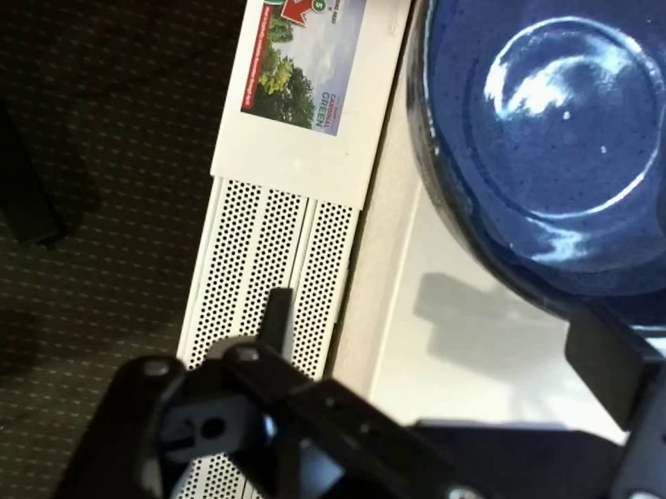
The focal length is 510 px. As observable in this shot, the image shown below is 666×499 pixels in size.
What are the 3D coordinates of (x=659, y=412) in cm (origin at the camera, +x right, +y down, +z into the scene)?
(5.9, 2.9, 9.1)

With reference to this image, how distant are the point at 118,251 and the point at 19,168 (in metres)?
0.217

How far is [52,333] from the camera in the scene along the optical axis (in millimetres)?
976

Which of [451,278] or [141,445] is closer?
[141,445]

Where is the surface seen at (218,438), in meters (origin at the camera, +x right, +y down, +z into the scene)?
(-0.025, 0.042, 0.114)

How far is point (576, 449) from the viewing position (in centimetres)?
9.0

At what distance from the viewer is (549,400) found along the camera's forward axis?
0.231 m

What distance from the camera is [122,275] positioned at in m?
0.985

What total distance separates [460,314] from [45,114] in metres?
0.964

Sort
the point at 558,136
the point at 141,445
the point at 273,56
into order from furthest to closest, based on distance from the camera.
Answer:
the point at 273,56 > the point at 558,136 > the point at 141,445

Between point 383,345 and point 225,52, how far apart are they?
0.891 metres

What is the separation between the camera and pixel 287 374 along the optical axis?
107 millimetres

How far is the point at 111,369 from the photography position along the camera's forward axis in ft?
3.269

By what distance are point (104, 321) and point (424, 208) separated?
91.6 cm

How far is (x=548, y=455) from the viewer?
0.288ft

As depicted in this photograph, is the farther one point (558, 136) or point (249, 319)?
point (249, 319)

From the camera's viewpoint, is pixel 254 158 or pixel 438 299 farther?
pixel 254 158

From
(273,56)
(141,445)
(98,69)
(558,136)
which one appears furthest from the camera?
(98,69)

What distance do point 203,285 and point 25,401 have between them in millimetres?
801

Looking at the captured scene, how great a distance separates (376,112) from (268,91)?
0.287 ft

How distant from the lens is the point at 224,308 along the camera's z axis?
40.3cm

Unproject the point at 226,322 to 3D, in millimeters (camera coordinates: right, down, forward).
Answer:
(-84, 58, 404)

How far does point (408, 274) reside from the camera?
8.73 inches
